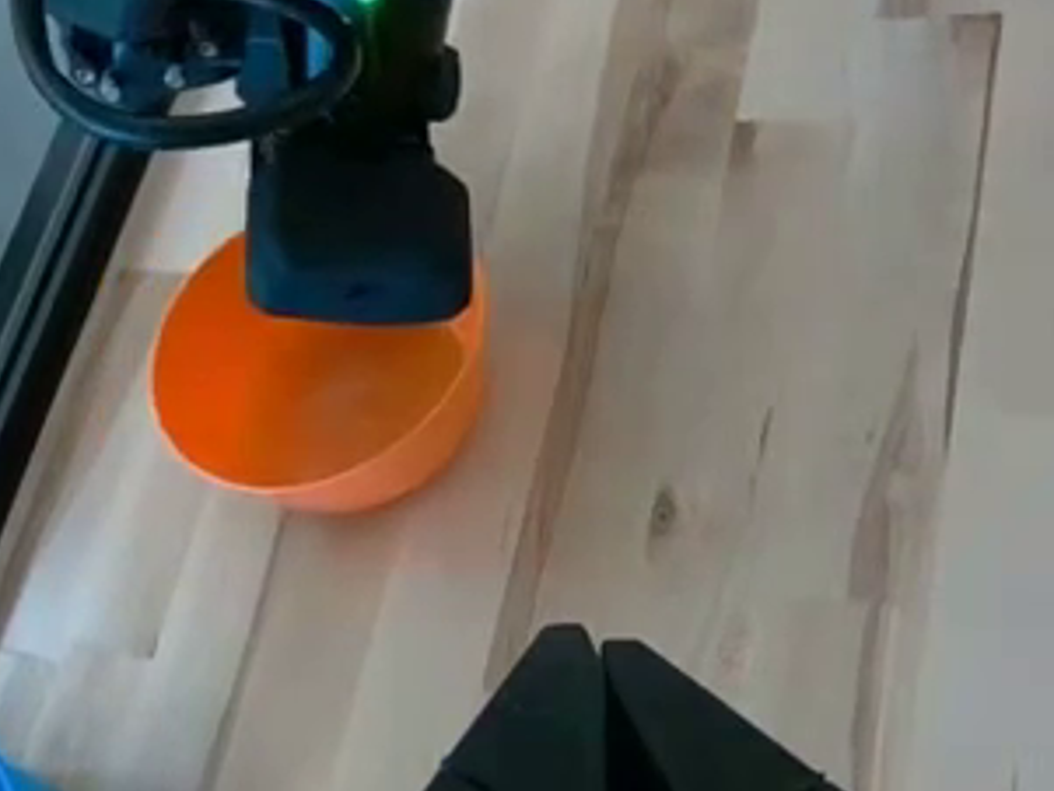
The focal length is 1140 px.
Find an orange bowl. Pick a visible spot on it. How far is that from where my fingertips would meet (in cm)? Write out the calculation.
Where the fingertips would meet: pixel (612, 685), depth ≈ 11.0 cm
Orange bowl: pixel (313, 411), depth ≈ 43.1 cm
Forward = object depth - fingertip depth = 43.1 - 11.0 = 32.1 cm
Right of the fingertips ≈ -8.4 cm
Down from the fingertips ≈ -4.8 cm
Straight-line distance = √(forward² + right² + down²) = √(32.1² + (-8.4)² + (-4.8)²) = 33.5 cm
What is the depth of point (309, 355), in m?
0.440
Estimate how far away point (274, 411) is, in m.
0.430
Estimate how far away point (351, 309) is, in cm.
32.3
